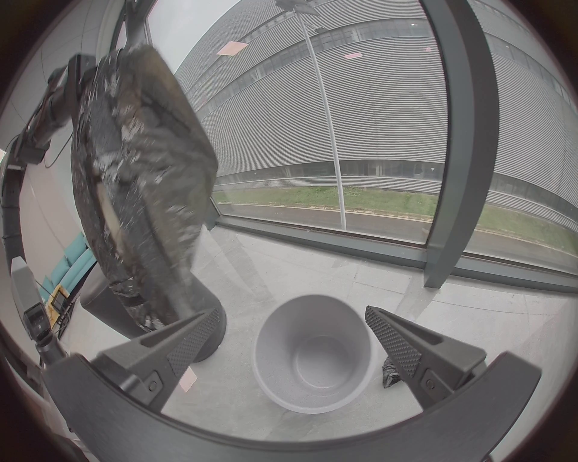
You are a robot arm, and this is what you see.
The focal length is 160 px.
Input: In three-dimensional space, how far apart are pixel x=429, y=178 and pixel x=291, y=348, in inches?
Output: about 26.6 inches
Input: Guess how far pixel x=429, y=178 is from the lens. Answer in inches.
Output: about 14.9 inches
Input: Next: depth of pixel x=256, y=208 minus depth of pixel x=312, y=288. Answer in inches.
Output: about 14.6 inches
Input: Less than 9 inches between the lens and pixel x=253, y=329?
Output: no
Input: Can you tell me whether pixel x=291, y=348 or pixel x=408, y=286 is closer to the camera?
Output: pixel x=291, y=348
Input: What's the distance to pixel x=298, y=345 from the camera position, in inches?
Output: about 16.5 inches
